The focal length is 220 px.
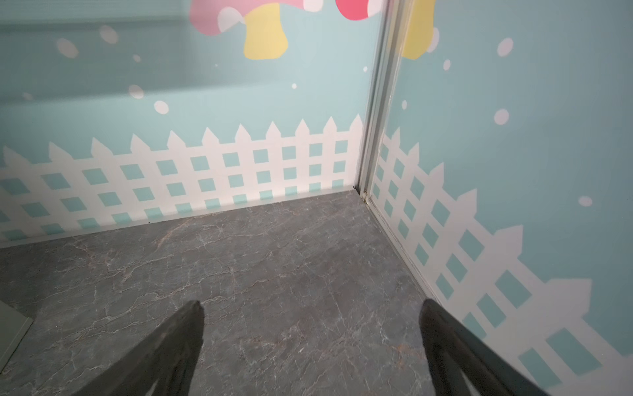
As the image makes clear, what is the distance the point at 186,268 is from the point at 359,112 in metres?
0.425

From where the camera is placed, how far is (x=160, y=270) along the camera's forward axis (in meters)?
0.365

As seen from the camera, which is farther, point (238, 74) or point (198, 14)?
point (238, 74)

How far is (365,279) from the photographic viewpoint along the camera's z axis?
0.359m

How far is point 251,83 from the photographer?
15.22 inches

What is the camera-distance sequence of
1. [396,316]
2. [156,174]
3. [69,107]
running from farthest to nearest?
[156,174] → [69,107] → [396,316]

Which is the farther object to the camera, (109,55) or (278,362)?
(109,55)

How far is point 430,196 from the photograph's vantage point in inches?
14.24

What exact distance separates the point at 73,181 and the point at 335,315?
50.9 centimetres

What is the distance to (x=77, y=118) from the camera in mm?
353

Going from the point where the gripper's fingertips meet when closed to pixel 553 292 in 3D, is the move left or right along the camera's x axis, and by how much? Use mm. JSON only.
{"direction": "right", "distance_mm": 238}

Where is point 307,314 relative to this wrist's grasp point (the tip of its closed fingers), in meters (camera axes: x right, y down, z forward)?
(-0.005, 0.118, 0.222)

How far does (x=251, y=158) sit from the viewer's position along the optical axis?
0.465m

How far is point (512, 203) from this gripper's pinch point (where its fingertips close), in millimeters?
267

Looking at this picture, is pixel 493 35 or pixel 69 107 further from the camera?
pixel 69 107

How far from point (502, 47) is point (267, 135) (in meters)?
0.361

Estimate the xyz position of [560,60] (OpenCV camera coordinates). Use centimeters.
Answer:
(21.2, -10.2, 18.8)

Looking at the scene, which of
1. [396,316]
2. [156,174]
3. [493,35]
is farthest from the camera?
[156,174]

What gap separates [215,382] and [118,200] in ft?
1.251

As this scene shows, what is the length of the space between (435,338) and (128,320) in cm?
39.4

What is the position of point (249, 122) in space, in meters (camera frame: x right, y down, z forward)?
(-0.119, -0.119, 0.424)

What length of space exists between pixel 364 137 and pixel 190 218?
1.317 feet

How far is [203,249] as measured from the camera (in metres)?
0.397

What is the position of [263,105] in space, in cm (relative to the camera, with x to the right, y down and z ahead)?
(-8.8, -14.6, 41.1)

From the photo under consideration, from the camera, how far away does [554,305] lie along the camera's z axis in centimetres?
21.7

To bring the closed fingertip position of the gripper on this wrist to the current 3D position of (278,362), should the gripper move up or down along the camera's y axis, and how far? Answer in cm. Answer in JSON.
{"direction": "down", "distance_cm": 15.0}

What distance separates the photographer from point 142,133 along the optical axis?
1.276 feet
